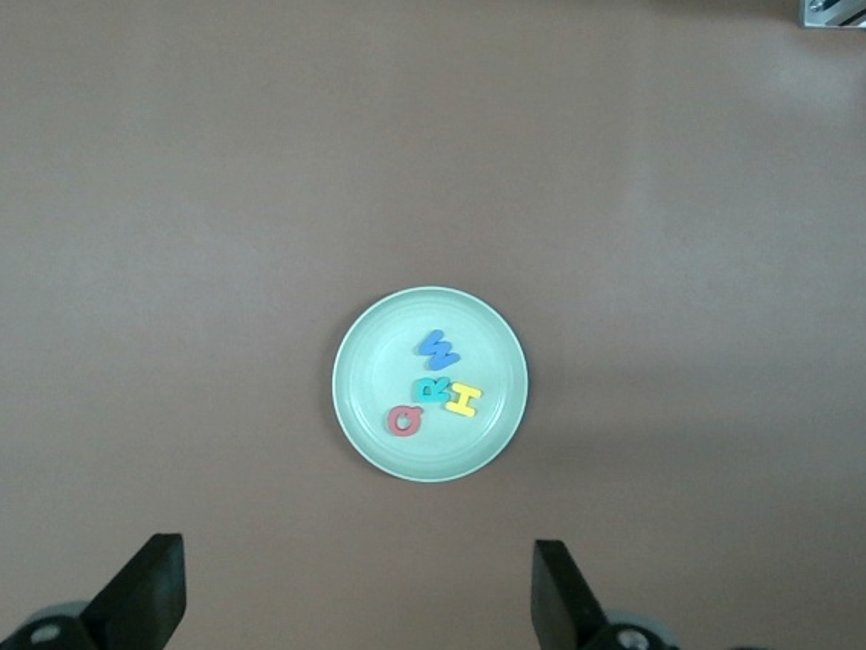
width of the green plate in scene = 19.8 cm.
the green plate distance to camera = 61.8 cm.
